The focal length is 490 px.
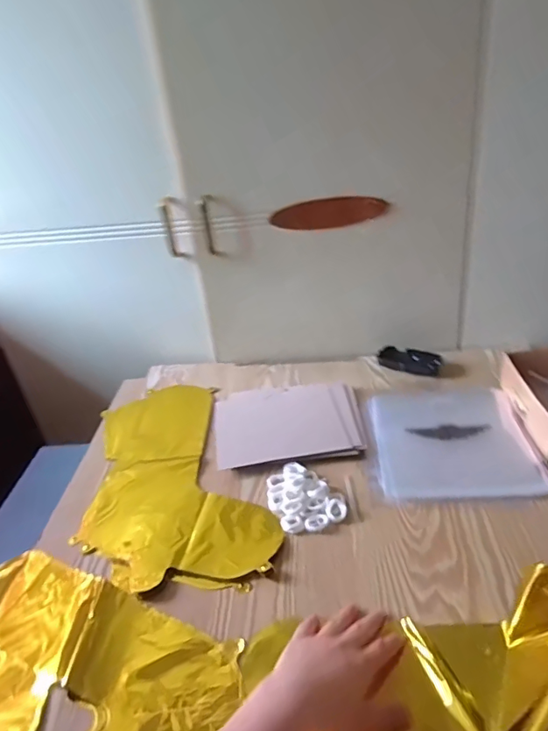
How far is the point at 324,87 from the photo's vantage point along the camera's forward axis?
76.9 centimetres

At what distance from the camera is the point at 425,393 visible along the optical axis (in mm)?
820

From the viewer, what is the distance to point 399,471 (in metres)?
0.681

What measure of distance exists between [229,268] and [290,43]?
359 millimetres

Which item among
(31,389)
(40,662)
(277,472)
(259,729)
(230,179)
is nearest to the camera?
(259,729)

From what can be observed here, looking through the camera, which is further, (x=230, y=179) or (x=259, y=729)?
(x=230, y=179)

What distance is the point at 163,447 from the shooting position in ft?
2.546

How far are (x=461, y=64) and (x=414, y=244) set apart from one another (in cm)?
26.8

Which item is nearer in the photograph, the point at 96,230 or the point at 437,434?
the point at 437,434

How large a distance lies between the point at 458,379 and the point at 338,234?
1.064 feet

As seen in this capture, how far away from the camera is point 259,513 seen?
2.086 feet

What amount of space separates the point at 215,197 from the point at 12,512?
0.573m

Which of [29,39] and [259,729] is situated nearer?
[259,729]

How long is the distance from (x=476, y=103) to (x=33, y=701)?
0.918 meters

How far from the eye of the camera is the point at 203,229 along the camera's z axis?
82.4cm

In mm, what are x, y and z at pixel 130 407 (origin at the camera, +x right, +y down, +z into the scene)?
(-251, 73, 868)

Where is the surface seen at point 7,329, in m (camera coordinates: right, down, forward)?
(-0.545, -0.074, 1.012)

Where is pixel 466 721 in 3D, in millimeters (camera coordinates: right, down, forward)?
(161, 299, 420)

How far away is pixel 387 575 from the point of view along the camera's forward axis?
55.2 centimetres

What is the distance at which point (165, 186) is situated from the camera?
98.2 cm

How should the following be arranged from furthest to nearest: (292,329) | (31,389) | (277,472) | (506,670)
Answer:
(31,389) > (292,329) > (277,472) > (506,670)

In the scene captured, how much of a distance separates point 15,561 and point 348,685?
0.445 meters

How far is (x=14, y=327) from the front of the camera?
3.301ft
